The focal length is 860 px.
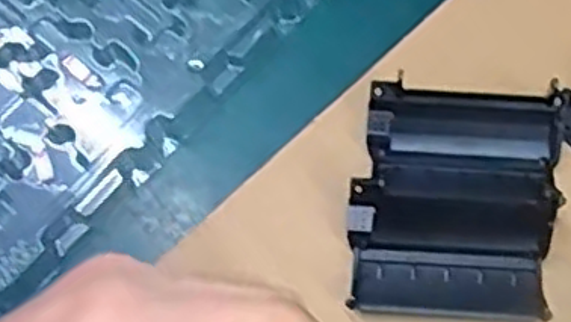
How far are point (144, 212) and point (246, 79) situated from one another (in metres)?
0.068

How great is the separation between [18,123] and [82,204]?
4.9 centimetres

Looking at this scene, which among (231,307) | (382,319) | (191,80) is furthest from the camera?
(191,80)

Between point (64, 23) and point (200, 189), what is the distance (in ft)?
0.298

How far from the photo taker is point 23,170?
1.123 feet

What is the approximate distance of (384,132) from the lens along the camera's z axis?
320mm

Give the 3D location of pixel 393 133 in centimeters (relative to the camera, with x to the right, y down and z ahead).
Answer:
(4.0, -1.0, 31.9)

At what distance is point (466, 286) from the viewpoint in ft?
0.990

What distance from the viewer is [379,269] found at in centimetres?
30.4

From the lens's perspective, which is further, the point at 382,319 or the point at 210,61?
the point at 210,61

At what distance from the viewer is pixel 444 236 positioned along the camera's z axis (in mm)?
304

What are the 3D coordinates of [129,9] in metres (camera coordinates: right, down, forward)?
(-0.064, -0.063, 0.366)

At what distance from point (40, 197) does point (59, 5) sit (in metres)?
0.085

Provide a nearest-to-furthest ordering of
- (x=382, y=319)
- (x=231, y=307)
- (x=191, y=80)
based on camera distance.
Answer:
1. (x=231, y=307)
2. (x=382, y=319)
3. (x=191, y=80)

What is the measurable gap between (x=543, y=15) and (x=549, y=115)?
1.77 inches

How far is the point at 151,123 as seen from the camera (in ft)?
1.103

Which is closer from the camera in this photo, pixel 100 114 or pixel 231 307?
pixel 231 307

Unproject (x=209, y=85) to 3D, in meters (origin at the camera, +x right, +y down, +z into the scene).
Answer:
(-0.030, -0.030, 0.342)

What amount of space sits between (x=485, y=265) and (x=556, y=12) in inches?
4.09

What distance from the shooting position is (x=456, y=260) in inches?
11.94

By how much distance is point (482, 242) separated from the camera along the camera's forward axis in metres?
0.303

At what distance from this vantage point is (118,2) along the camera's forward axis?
367mm
